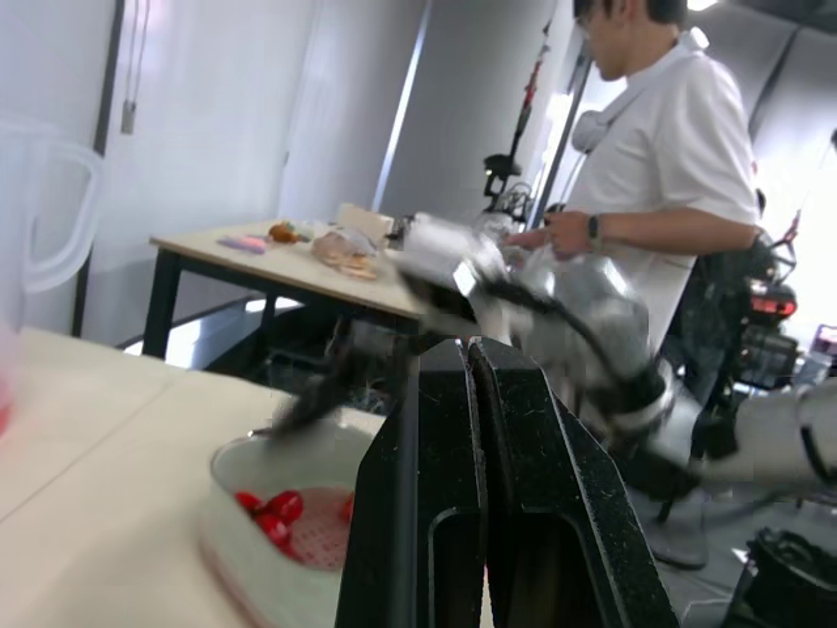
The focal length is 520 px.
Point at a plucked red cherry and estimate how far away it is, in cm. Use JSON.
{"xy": [275, 523], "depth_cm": 36.8}
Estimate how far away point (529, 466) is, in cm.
6.2
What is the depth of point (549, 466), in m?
0.062
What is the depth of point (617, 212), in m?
0.977
